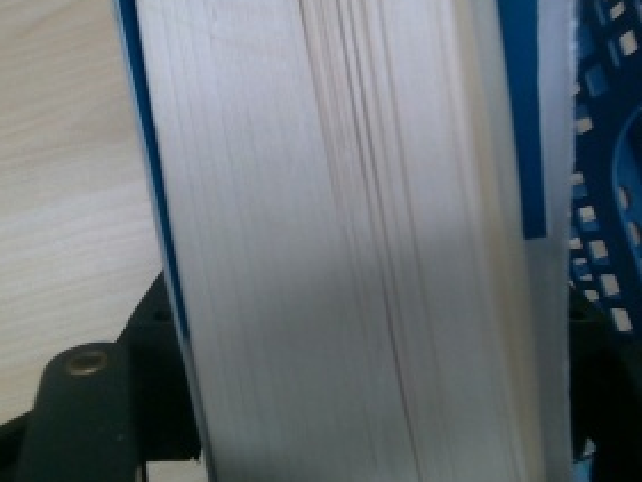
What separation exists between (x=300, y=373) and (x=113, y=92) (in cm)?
28.1

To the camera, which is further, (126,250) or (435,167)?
(126,250)

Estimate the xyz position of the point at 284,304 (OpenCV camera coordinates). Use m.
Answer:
(-0.005, 0.009, 0.068)

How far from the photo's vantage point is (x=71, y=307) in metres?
0.29

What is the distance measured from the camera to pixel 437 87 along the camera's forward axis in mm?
65

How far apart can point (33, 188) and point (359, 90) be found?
11.20 inches

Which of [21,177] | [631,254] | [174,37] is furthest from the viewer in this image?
[21,177]

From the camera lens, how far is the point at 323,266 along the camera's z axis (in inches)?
2.64

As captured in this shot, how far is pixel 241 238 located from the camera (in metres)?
0.07

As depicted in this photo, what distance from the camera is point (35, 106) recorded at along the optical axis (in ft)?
0.95

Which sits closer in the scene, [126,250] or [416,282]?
[416,282]

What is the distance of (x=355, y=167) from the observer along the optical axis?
6.6 centimetres

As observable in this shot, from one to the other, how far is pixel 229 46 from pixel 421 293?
4.1cm

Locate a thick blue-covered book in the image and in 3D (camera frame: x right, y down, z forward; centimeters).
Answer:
(352, 241), at (0.4, 0.0, 6.7)

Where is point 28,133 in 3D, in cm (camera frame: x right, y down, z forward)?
(-17.6, -6.5, 28.9)

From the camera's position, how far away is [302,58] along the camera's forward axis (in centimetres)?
6.4

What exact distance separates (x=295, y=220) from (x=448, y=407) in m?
0.03

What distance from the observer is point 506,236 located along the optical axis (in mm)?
69
